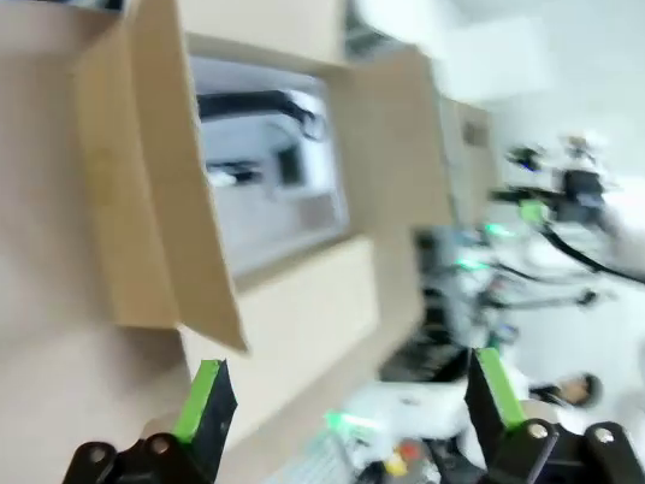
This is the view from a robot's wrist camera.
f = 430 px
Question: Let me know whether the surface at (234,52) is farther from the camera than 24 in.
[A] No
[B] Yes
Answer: A

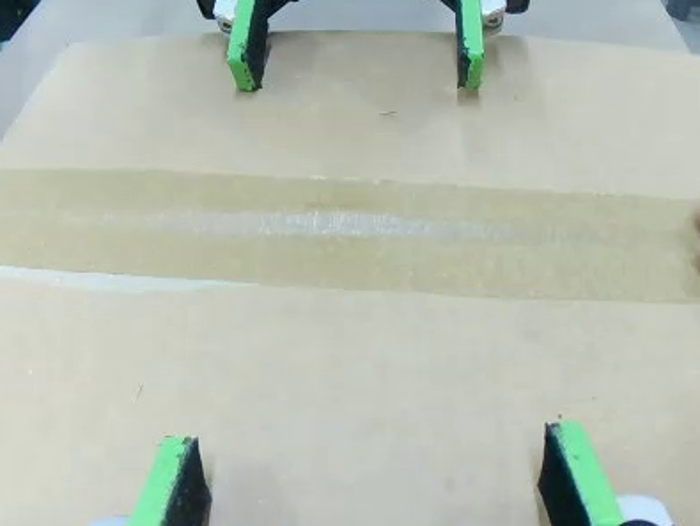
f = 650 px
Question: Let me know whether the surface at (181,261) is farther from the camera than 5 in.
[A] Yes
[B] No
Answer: A

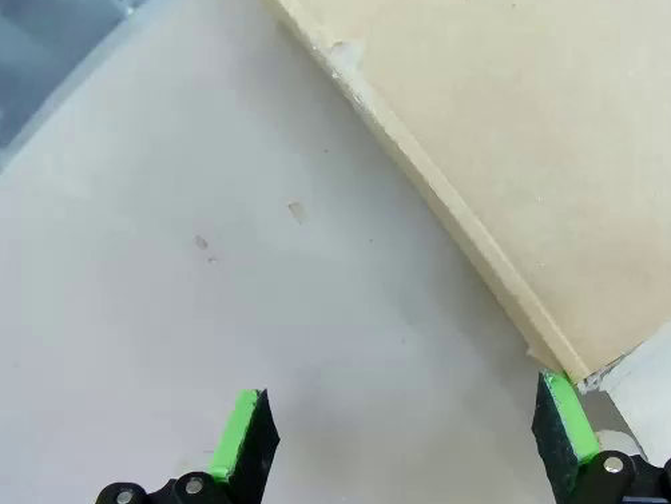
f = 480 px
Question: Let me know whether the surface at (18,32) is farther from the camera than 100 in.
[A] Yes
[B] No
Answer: B

